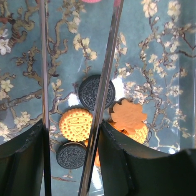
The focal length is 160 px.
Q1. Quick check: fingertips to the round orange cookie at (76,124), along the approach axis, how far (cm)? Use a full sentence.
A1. For the fingertips to be even with the round orange cookie at (76,124), the arm must advance 3 centimetres.

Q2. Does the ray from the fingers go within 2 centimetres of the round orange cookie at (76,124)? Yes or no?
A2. No

